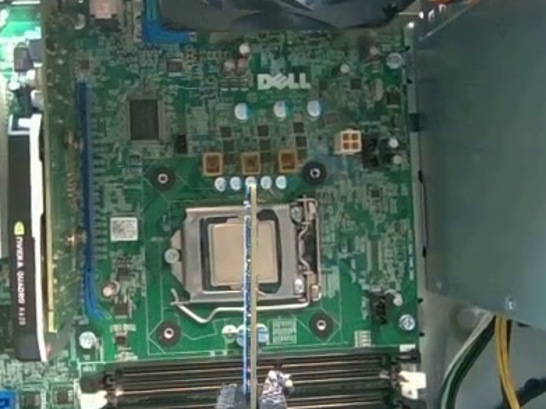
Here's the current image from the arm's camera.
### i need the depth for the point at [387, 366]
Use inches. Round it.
Looks like 11in.

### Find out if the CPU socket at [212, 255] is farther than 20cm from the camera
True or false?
True.

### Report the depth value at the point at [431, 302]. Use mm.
It's about 298mm away.

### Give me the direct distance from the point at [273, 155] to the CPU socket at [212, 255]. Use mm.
Roughly 58mm.

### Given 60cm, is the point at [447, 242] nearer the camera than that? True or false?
True.

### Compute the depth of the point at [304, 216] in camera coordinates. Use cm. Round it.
27cm.

